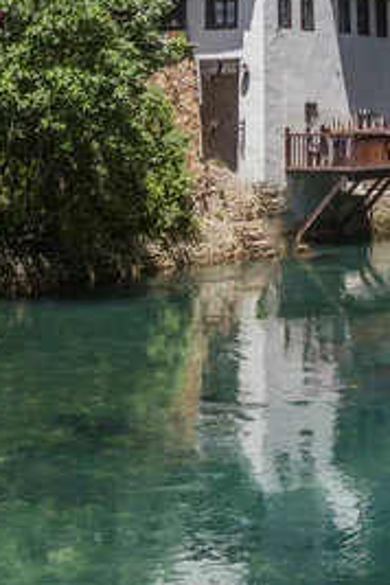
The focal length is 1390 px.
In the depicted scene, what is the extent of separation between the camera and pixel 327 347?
2286 centimetres

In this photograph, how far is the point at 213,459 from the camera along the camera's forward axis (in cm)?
1603

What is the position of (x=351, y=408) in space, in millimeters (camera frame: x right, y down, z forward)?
(2077, 1534, 18551)

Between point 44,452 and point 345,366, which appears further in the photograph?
point 345,366

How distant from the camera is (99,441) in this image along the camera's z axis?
16808mm

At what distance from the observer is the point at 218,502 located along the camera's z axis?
47.2 feet

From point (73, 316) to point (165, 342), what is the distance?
2.72 metres

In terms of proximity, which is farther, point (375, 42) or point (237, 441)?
point (375, 42)

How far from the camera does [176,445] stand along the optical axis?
16.7 meters

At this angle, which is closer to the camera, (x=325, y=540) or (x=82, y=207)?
(x=325, y=540)

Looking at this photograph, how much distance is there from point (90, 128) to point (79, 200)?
6.82 feet

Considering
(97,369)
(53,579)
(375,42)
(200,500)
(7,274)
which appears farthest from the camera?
(375,42)

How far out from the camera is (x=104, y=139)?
2718 cm

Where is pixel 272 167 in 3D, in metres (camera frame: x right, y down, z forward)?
(2.06, -3.30, 36.61)

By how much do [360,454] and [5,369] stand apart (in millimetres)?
6424

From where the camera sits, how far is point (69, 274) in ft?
92.3

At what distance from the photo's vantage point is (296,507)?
46.8ft

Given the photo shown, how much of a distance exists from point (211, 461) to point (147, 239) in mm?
14703

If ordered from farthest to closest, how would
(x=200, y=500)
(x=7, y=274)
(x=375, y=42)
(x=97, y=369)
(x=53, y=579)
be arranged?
(x=375, y=42), (x=7, y=274), (x=97, y=369), (x=200, y=500), (x=53, y=579)

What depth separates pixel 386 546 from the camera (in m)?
13.1

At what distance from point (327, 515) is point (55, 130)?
1384 centimetres

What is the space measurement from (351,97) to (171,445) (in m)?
25.0

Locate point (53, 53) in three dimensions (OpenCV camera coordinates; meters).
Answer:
(-2.71, -4.58, 26.44)
